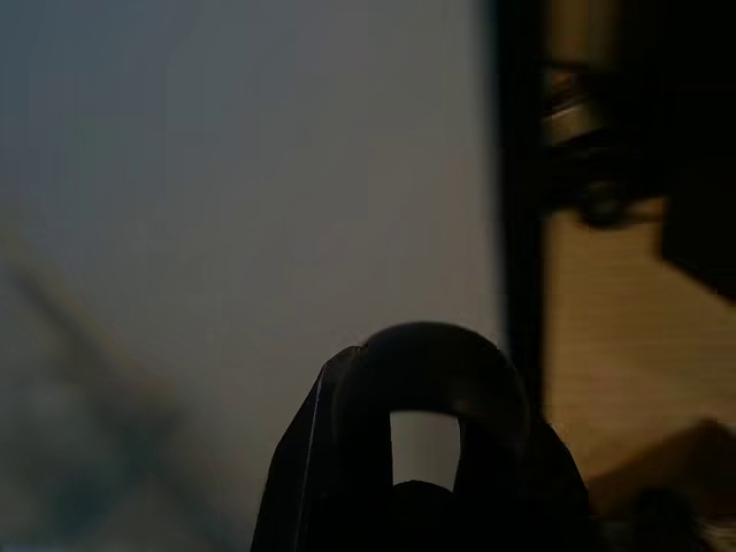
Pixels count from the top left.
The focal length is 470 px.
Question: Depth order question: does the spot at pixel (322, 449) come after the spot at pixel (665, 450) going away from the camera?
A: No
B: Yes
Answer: A

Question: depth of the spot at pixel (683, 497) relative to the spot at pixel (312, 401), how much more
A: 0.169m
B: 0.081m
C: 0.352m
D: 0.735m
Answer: D

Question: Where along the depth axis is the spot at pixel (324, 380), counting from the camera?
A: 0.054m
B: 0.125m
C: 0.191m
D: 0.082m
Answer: D

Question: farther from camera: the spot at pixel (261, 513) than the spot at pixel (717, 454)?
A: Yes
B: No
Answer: B

